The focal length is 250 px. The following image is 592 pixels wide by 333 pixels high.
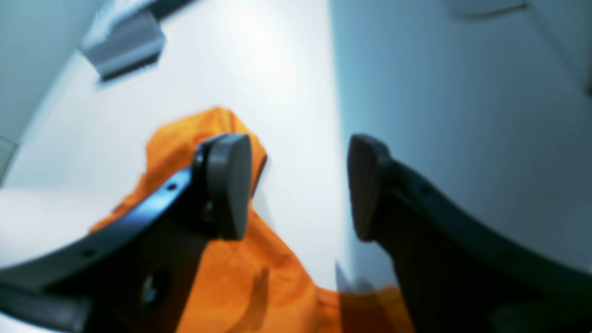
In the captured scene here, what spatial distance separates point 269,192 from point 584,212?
0.695ft

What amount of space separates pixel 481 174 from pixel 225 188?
0.175 metres

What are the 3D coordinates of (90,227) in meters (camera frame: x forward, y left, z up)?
(0.309, 0.253, -0.075)

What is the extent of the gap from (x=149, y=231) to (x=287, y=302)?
146 millimetres

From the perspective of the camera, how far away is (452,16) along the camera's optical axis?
0.245 meters

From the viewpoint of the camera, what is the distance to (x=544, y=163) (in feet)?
0.531

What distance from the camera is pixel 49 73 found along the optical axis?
24.09 inches

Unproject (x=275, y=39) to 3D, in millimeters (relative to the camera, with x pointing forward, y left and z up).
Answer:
(343, 29, 172)

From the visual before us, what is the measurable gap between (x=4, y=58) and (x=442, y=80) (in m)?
0.843

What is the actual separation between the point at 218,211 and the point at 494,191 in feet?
0.576

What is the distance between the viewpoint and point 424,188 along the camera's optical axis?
0.076 m

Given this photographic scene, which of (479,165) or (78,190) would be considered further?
(78,190)

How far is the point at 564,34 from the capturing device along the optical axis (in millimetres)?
193

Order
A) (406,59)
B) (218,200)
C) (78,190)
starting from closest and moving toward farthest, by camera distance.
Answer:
(218,200) < (406,59) < (78,190)

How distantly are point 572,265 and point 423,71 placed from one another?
172mm

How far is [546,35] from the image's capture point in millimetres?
199

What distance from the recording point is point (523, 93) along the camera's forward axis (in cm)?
18.7

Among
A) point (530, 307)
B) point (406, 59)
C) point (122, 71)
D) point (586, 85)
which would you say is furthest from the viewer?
point (122, 71)

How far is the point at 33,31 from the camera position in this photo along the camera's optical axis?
1.920 feet

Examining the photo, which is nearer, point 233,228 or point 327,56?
point 233,228

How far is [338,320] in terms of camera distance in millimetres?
166

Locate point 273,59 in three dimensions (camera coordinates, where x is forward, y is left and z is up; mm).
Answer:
(323, 30, 136)

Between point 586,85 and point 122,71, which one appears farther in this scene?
point 122,71
